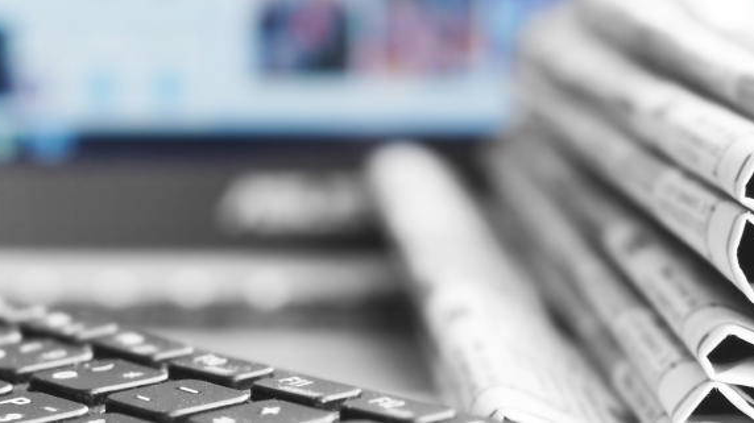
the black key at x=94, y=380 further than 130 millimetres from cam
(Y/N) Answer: Y
